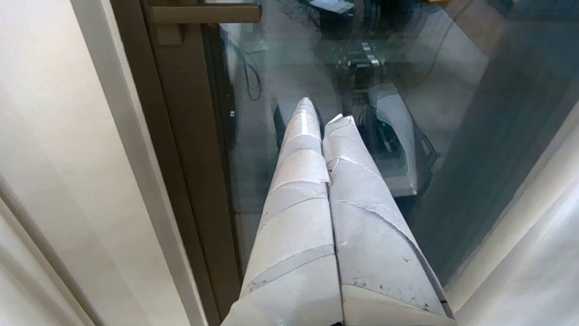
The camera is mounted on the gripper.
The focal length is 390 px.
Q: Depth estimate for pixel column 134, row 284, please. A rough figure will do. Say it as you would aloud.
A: Six hundred twenty-seven millimetres.
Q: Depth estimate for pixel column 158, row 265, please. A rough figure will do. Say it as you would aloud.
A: Six hundred seven millimetres.
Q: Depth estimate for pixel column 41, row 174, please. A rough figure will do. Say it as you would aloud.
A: Four hundred forty-three millimetres.
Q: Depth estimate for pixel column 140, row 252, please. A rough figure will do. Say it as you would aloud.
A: Five hundred seventy-seven millimetres.
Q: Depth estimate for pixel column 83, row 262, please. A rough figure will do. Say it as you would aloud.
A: Five hundred sixty-six millimetres.
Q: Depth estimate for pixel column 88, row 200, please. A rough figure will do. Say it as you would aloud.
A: Four hundred eighty-four millimetres.
